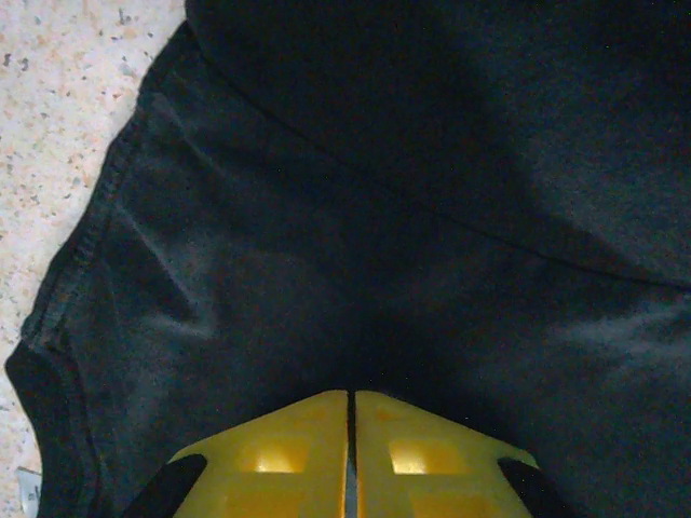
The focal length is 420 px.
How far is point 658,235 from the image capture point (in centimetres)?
10.2

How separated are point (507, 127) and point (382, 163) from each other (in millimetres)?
32

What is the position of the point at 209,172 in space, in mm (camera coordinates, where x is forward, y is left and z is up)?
(126, 41, 26)

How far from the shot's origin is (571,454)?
0.12 m

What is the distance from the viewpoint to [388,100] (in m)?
0.11

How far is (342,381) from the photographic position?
135 millimetres

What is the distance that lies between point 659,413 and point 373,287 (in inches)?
3.37

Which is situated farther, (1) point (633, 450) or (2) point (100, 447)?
(2) point (100, 447)

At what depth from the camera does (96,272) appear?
0.15 meters

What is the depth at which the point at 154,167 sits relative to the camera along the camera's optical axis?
129 millimetres

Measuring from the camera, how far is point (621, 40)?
9.3cm

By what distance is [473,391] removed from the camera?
12.5cm

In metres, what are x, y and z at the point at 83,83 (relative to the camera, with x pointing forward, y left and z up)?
(0.130, 0.082, 0.055)

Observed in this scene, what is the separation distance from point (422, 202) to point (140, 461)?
14.8 centimetres

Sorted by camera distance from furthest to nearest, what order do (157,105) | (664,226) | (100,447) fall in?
(100,447), (157,105), (664,226)

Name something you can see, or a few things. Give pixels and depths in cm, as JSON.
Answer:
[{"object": "black cloth", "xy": [432, 216], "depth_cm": 11.4}]

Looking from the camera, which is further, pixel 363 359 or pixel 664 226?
pixel 363 359
